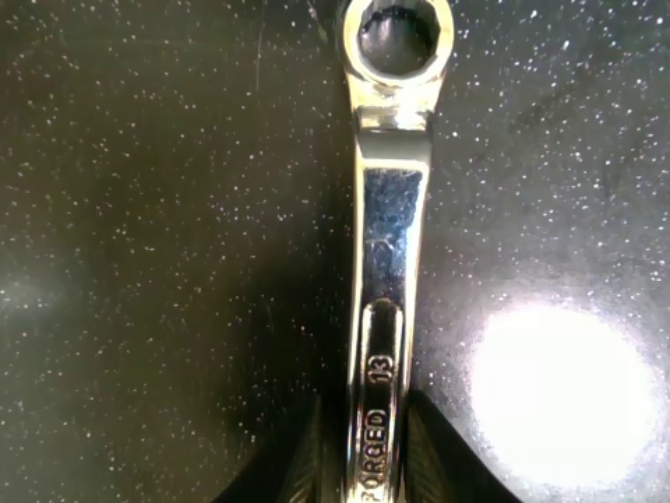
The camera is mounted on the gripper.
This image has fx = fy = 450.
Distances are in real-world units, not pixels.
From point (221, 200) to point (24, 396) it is 6.2cm.
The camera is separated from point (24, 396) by 10.3cm.
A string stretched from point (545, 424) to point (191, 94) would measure 10.6cm.
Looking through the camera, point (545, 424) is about 9.8cm away.
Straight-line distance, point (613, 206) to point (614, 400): 4.3cm.
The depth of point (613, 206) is 9.6cm.
